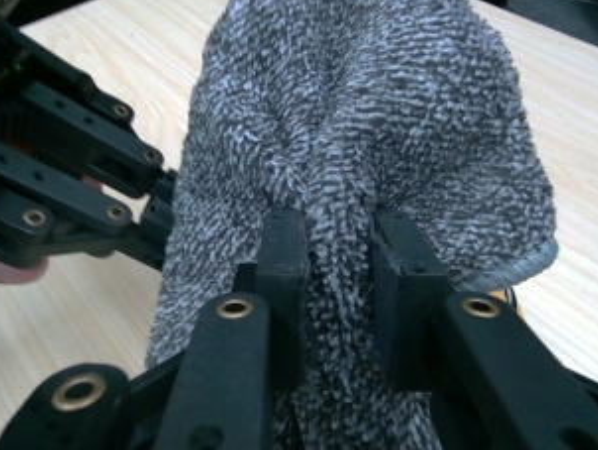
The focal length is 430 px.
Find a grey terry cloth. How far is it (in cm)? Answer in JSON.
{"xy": [353, 102], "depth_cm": 9.8}
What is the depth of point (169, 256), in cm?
11.1
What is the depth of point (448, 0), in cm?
10.7
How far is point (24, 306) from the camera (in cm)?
24.1
